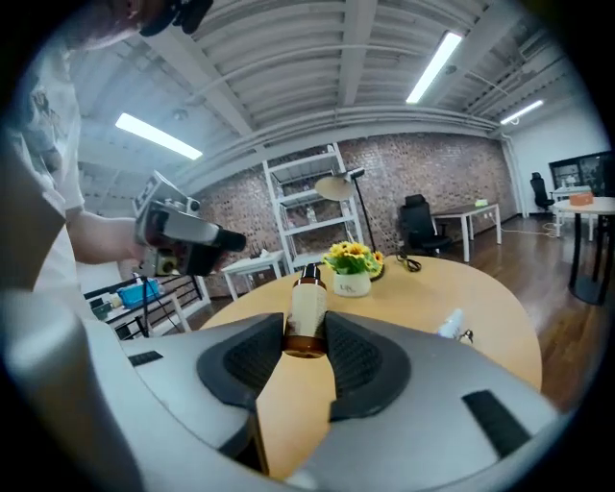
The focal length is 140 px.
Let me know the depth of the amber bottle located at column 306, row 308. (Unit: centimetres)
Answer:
about 10.4cm
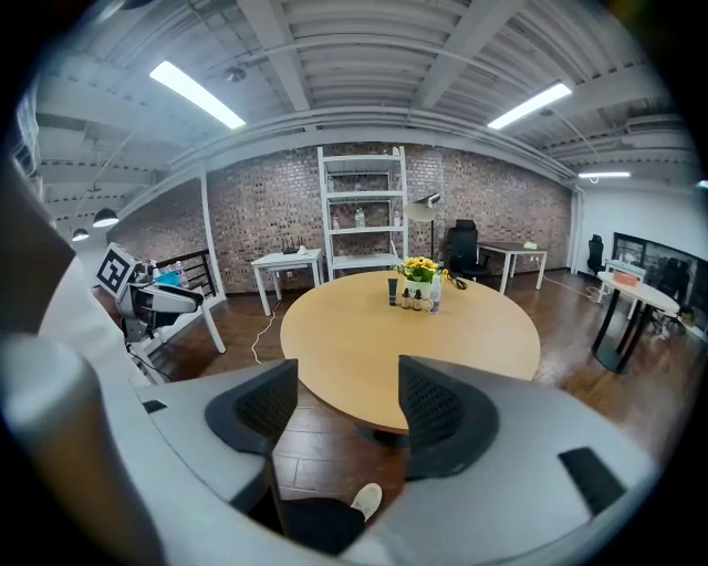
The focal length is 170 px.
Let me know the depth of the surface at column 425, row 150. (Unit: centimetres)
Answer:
about 220.1cm
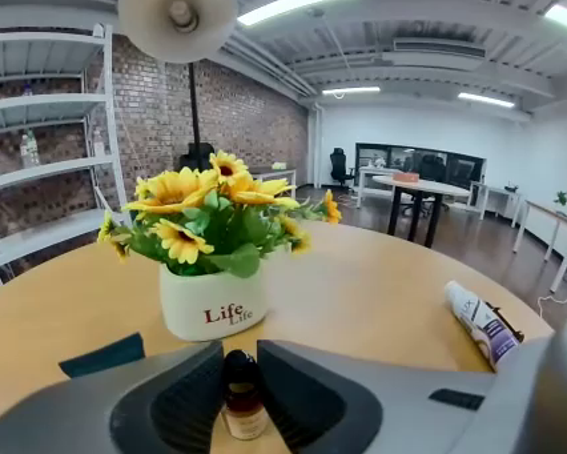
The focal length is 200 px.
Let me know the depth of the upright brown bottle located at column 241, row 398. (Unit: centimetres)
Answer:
about 8.8cm
